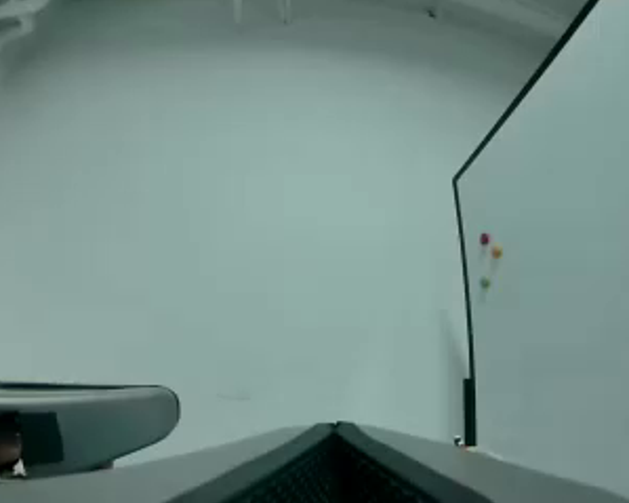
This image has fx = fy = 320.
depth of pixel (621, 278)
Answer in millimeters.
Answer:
319
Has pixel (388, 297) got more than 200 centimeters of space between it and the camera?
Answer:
Nope.
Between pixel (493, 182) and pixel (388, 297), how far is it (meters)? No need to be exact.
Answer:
0.60
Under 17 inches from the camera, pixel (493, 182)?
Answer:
Nope.
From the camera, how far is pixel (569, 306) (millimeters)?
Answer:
419
